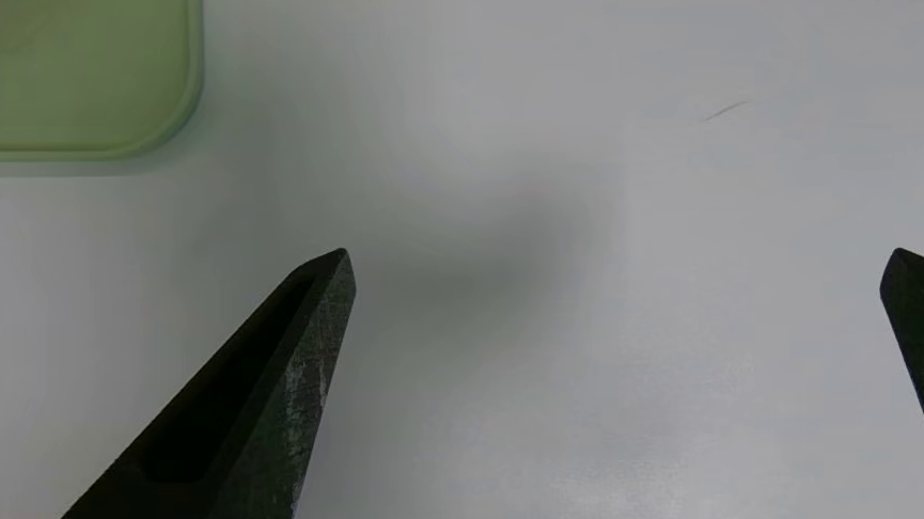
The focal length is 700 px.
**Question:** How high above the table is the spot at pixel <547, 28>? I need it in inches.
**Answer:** 0.0 inches

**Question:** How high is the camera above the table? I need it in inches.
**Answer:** 10.6 inches

